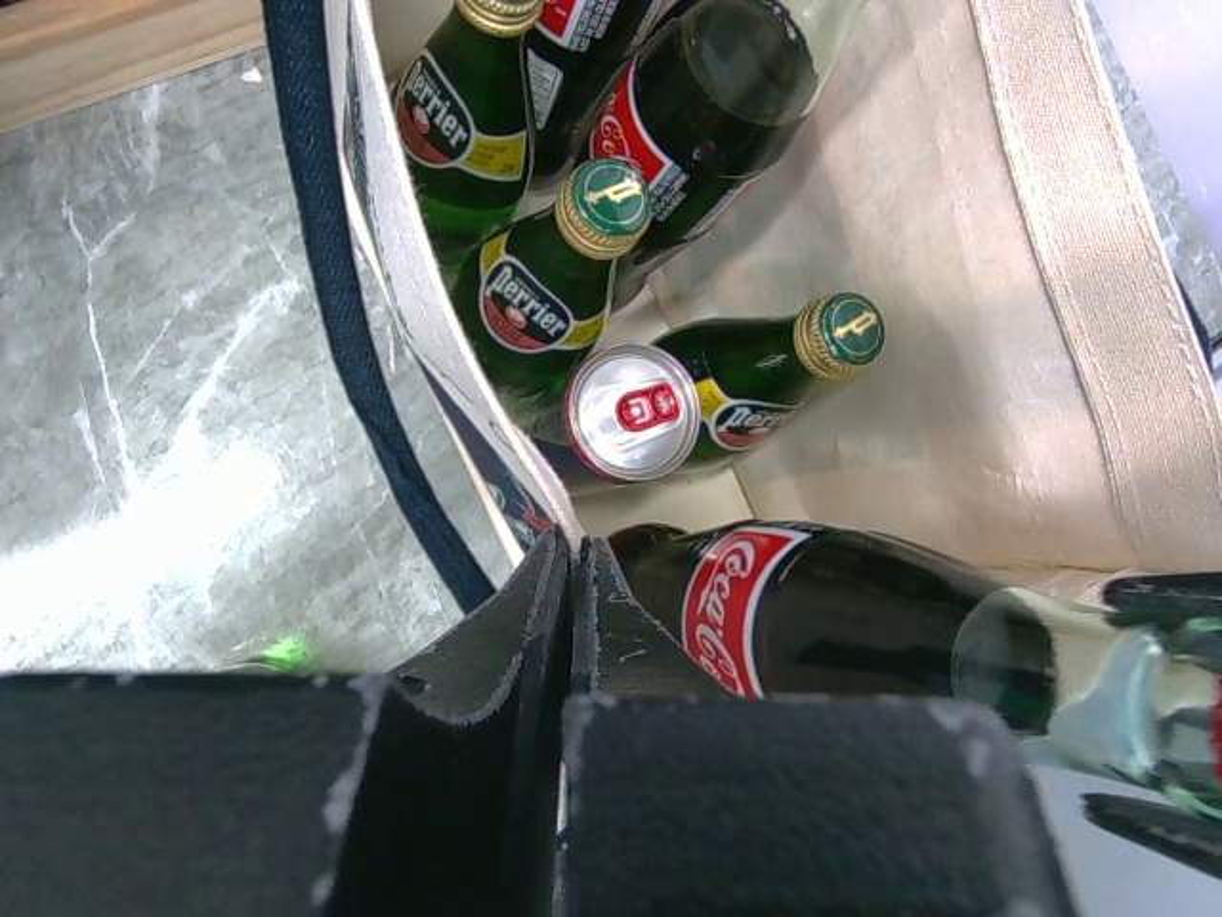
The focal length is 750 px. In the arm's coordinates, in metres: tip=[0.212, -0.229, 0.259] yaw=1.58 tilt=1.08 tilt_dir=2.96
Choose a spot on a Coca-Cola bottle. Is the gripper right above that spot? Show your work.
Coca-Cola bottle: at (707, 106)
Where the gripper would land: (435, 571)
Error right in the picture ≈ 0.051 m
Error up in the picture ≈ 0.140 m
Picture right, in the arm's axes = (cos(yaw), sin(yaw)) = (cos(1.58), sin(1.58)) = (-0.009, 1.000)
Picture up, in the arm's axes = (-sin(yaw), cos(yaw)) = (-1.000, -0.009)
Move = error right × picture right + error up × picture up = 0.051 × (-0.009, 1.000) + 0.140 × (-1.000, -0.009) = (-0.140, 0.050) m
Goal = tip + move = (0.212, -0.229) + (-0.140, 0.050) = (0.072, -0.179) m
Length of the move = √((-0.140)² + 0.050²) = 0.149 m
Lined up (within 0.02 m)? 0.149 ≥ 0.02, so no
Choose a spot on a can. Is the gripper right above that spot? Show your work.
Can: at (631, 409)
Where the gripper would land: (435, 571)
Error right in the picture ≈ 0.052 m
Error up in the picture ≈ 0.058 m
Picture right, in the arm's axes = (cos(yaw), sin(yaw)) = (cos(1.58), sin(1.58)) = (-0.009, 1.000)
Picture up, in the arm's axes = (-sin(yaw), cos(yaw)) = (-1.000, -0.009)
Move = error right × picture right + error up × picture up = 0.052 × (-0.009, 1.000) + 0.058 × (-1.000, -0.009) = (-0.058, 0.051) m
Goal = tip + move = (0.212, -0.229) + (-0.058, 0.051) = (0.154, -0.178) m
Length of the move = √((-0.058)² + 0.051²) = 0.077 m
Lined up (within 0.02 m)? 0.077 ≥ 0.02, so no
